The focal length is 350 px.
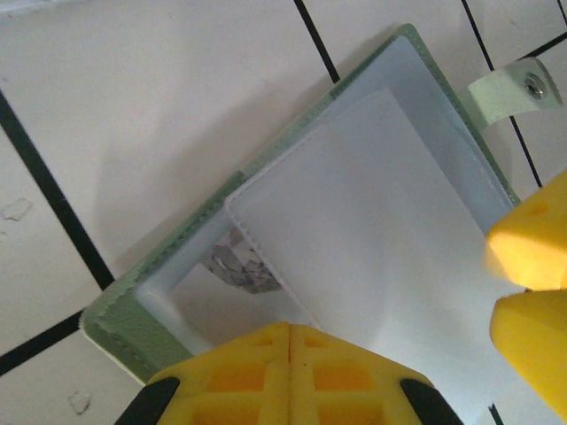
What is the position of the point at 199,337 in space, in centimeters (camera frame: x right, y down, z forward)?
(-2.2, 3.3, 9.5)

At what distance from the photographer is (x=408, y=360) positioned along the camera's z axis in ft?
0.406

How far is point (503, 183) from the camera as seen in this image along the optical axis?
0.543ft

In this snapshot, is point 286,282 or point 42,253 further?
point 286,282

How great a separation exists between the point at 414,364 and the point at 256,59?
119 mm

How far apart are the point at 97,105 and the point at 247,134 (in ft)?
0.140

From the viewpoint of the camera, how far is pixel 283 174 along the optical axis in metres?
0.110

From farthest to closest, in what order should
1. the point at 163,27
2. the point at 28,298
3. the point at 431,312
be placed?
the point at 431,312, the point at 163,27, the point at 28,298

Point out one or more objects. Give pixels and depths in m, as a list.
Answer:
- card holder (124, 315): 0.087 m

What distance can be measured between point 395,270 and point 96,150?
0.100 m

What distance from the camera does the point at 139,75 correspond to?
3.85 inches

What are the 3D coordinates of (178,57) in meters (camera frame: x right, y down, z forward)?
(-0.031, -0.047, 0.103)

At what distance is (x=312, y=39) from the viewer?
0.127 metres

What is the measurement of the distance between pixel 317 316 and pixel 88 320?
63mm

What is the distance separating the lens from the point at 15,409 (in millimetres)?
77

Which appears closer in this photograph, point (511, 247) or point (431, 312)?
point (511, 247)

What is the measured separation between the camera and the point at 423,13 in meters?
0.158

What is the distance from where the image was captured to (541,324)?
0.067 metres
